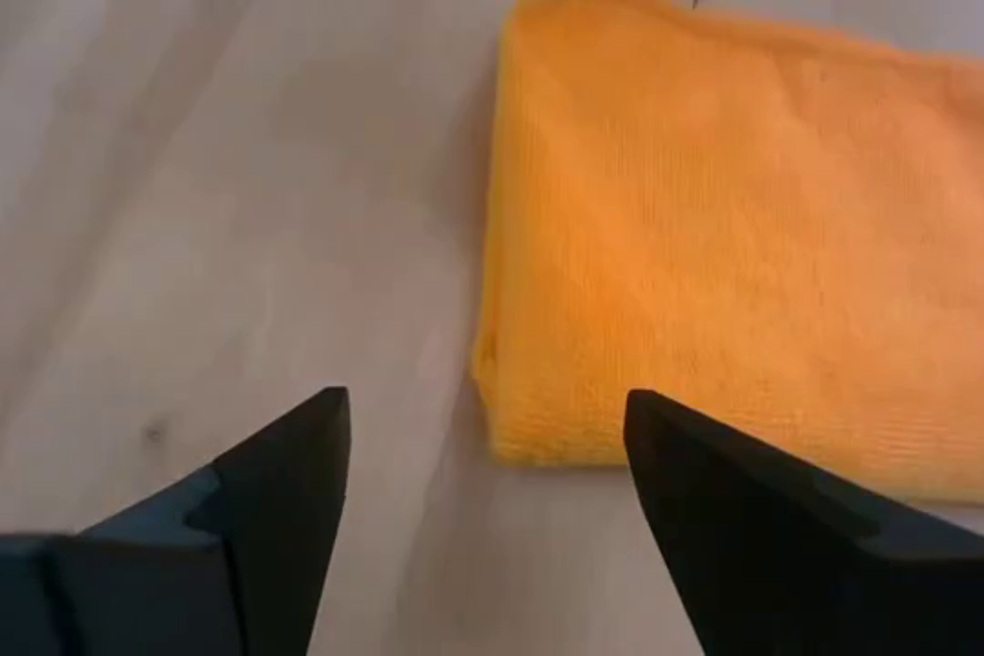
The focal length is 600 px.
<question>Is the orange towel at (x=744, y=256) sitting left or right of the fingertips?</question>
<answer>Right.</answer>
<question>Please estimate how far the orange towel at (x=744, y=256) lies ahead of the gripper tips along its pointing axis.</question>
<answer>0.070 meters.</answer>
